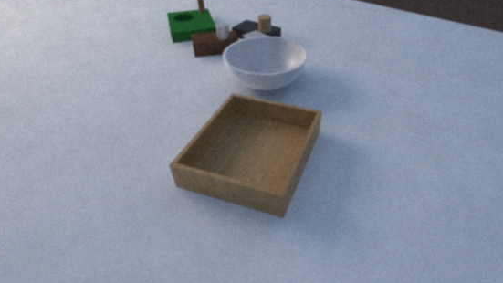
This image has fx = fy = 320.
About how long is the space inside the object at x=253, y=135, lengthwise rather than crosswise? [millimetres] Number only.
101
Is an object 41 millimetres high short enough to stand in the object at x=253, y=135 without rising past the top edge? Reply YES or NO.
NO.
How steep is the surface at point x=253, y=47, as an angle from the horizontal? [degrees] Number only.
65
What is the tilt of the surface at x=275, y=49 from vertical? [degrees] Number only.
29
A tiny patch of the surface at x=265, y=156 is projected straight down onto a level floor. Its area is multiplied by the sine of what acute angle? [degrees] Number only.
90
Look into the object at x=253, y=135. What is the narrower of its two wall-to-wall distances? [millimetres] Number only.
86
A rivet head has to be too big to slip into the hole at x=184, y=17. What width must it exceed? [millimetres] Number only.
33
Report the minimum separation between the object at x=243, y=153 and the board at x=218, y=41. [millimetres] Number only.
142
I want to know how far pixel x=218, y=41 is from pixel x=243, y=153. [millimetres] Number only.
213
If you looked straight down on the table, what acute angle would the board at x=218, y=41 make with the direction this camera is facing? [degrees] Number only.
84
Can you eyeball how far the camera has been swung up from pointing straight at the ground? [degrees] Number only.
49
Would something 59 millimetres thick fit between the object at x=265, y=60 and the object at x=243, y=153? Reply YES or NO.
NO.
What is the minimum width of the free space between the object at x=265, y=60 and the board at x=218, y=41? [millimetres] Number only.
40
